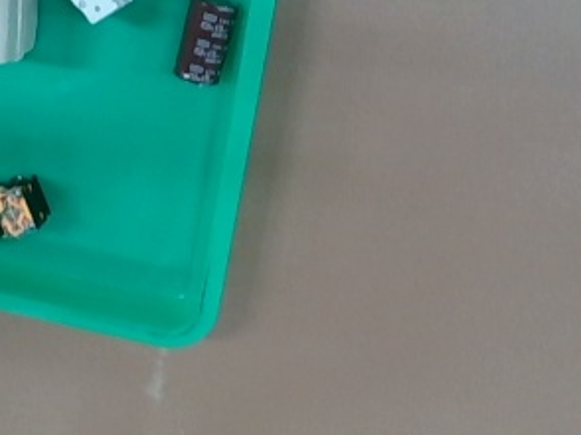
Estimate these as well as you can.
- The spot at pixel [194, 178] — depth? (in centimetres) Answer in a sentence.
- Along the camera's viewing axis, the spot at pixel [194, 178] is 52 centimeters out.
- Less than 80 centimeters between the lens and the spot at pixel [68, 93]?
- Yes.
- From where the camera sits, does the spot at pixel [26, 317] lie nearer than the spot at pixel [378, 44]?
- No.
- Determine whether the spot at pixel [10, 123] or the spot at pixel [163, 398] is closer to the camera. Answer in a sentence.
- Comparing the spot at pixel [10, 123] and the spot at pixel [163, 398], the smaller distance from the camera belongs to the spot at pixel [10, 123].
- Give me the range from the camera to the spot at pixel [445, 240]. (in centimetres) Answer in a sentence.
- From the look of it, the spot at pixel [445, 240] is 53 centimeters from the camera.
